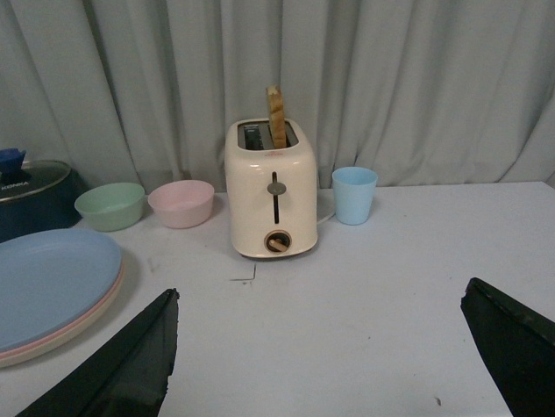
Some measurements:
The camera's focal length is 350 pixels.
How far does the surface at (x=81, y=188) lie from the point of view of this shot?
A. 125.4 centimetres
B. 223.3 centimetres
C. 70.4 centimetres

C

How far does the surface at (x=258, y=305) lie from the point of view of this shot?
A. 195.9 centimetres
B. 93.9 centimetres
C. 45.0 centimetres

C

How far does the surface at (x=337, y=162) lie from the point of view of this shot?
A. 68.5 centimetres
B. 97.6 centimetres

A

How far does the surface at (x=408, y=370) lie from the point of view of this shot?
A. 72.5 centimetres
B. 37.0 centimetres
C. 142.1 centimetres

B

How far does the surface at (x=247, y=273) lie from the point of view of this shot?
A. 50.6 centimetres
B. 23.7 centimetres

A

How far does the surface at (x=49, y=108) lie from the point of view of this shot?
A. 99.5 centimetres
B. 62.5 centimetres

B

